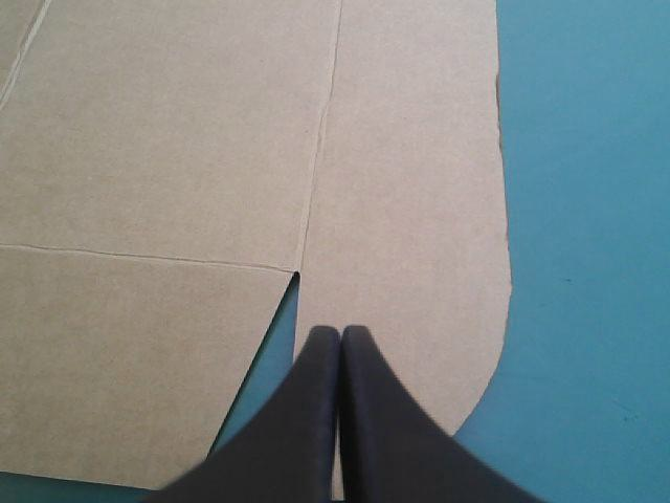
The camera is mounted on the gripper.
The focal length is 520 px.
gripper tip distance to the narrow notch seen at [275, 326] = 114 mm
